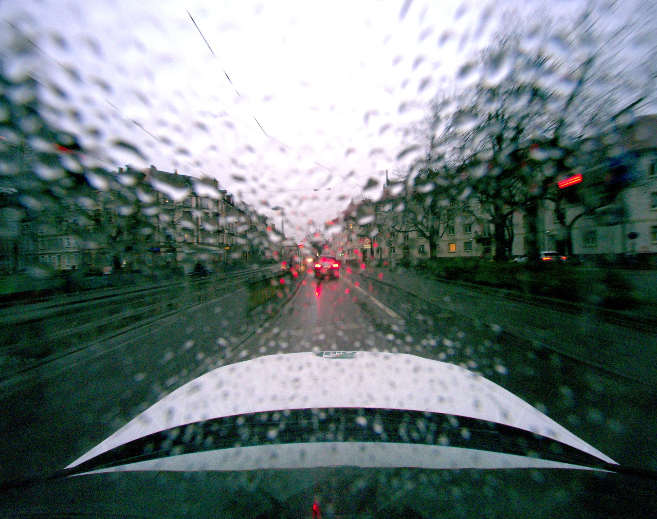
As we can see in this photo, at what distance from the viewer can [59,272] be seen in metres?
2.34

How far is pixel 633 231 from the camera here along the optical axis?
75.5 feet

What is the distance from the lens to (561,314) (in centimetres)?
616

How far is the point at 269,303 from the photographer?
768 cm

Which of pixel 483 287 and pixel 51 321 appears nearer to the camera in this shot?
pixel 51 321

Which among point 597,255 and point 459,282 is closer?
point 459,282

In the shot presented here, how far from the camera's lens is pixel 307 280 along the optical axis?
16.7m

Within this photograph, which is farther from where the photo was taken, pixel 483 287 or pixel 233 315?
pixel 483 287

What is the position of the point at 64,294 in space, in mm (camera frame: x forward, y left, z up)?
(2311, 2523, -336)

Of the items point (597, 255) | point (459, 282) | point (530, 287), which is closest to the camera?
point (530, 287)

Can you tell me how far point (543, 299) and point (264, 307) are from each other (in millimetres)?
8141

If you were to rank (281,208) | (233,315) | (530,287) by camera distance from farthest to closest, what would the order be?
1. (281,208)
2. (530,287)
3. (233,315)

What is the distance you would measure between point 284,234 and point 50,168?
10124 millimetres

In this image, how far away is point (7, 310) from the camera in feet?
6.09

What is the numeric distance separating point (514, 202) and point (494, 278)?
3.42m

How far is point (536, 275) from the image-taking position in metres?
9.00

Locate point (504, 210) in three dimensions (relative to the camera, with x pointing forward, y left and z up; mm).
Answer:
(17874, -12425, 3411)

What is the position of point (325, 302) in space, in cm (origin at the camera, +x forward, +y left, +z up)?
(859, 27, -155)

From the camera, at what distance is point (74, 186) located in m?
2.26

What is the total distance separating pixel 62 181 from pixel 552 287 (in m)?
10.5

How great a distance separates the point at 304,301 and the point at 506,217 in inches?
684

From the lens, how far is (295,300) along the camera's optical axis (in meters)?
8.98

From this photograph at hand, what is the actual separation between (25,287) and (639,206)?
3775 cm
